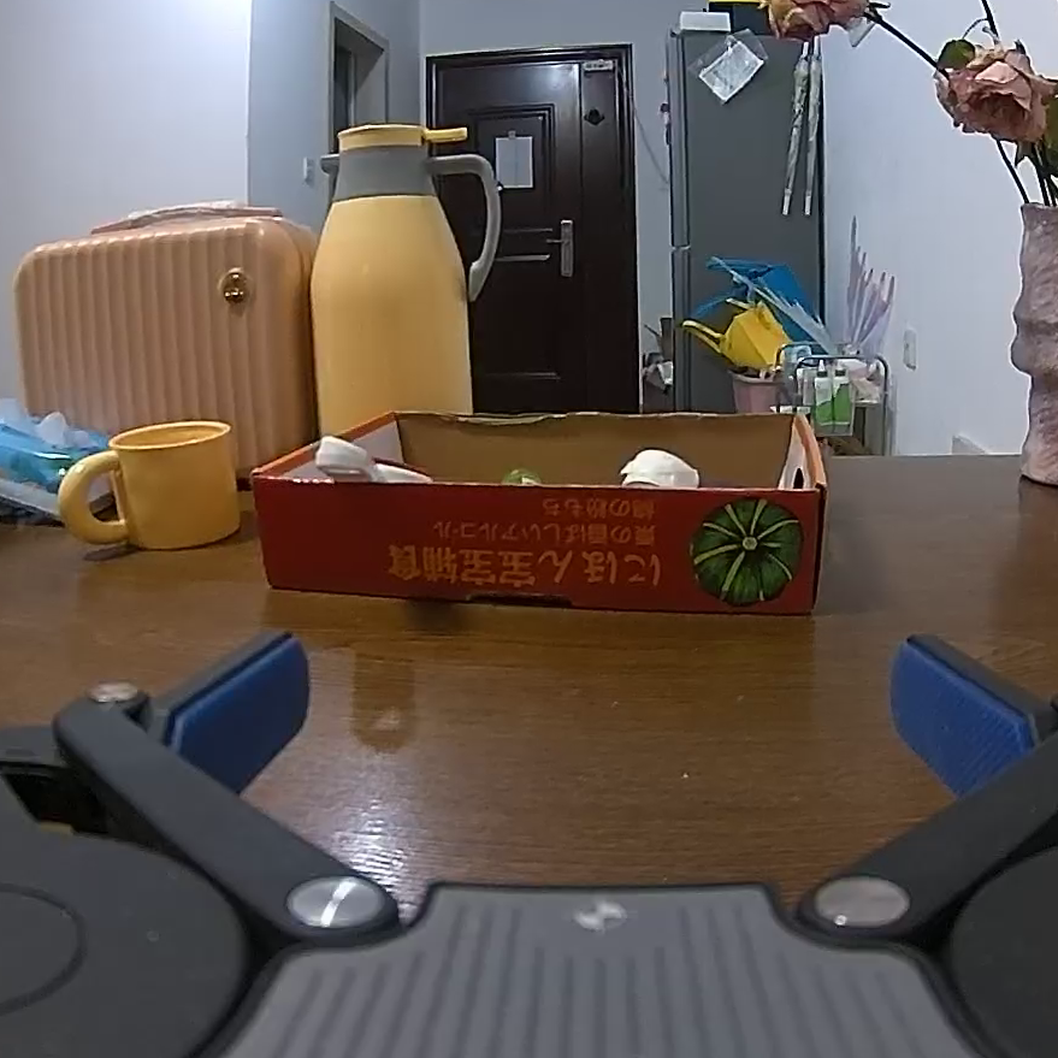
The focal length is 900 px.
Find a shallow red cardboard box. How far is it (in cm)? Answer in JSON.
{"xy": [541, 555], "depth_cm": 47.8}
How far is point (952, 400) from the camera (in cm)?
172.9
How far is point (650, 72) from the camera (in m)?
4.703
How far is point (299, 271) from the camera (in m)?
0.739
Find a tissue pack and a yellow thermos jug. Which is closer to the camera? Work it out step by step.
Tissue pack: at (11, 453), depth ≈ 62.2 cm
Yellow thermos jug: at (392, 284), depth ≈ 71.8 cm
Comparison: 62.2 < 71.8
Closer: tissue pack
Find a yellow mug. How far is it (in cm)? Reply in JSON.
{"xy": [161, 485], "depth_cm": 57.6}
